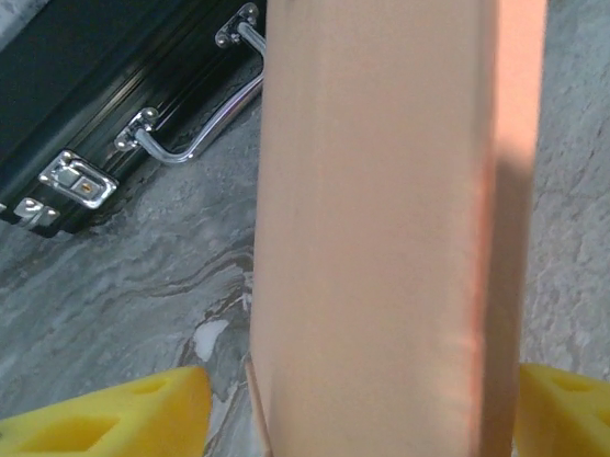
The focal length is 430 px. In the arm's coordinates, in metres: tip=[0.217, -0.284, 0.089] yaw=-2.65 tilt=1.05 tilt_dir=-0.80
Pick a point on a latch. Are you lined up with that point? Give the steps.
Latch: at (75, 178)
Spot straight below the gripper: (447, 426)
Error right in the picture ≈ -0.211 m
Error up in the picture ≈ 0.148 m
Picture right, in the arm's axes = (cos(yaw), sin(yaw)) = (cos(-2.65), sin(-2.65)) = (-0.882, -0.472)
Picture up, in the arm's axes = (-sin(yaw), cos(yaw)) = (0.472, -0.882)
Move = error right × picture right + error up × picture up = -0.211 × (-0.882, -0.472) + 0.148 × (0.472, -0.882) = (0.256, -0.031) m
New position = tip + move = (0.217, -0.284) + (0.256, -0.031) = (0.473, -0.315) m
Length of the move = √(0.256² + (-0.031)²) = 0.258 m
Lined up (within 0.02 m)? 0.258 ≥ 0.02, so no
